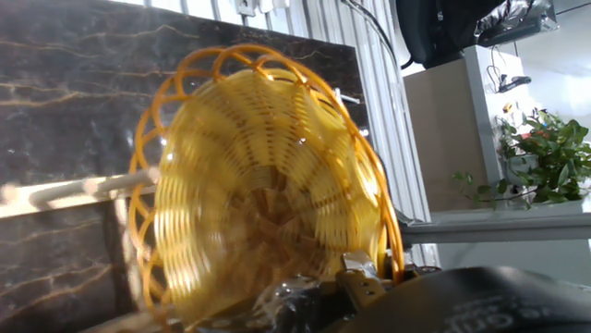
So how far is the surface at (139,192) from the surface at (72,112) in cm? Just the number. -> 8.6
camera to the surface at (139,192) longer than camera to the surface at (451,137)? Answer yes or no. -> no
How far apart, point to point, are the surface at (73,143) and the surface at (570,45) in cm? Just the number. -> 428.3
From this vantage point, how far off is the surface at (540,92) in cm? Just the number. -> 375.6
Please determine how far apart the surface at (31,276) and the surface at (451,137) are. Measure in cm. Just the number. -> 192.8
Work out which of the surface at (570,45) and the surface at (73,143) is closer to the camera. -> surface at (73,143)
How far from the camera would you say the surface at (72,112) is in cm? Just the number. -> 34.9
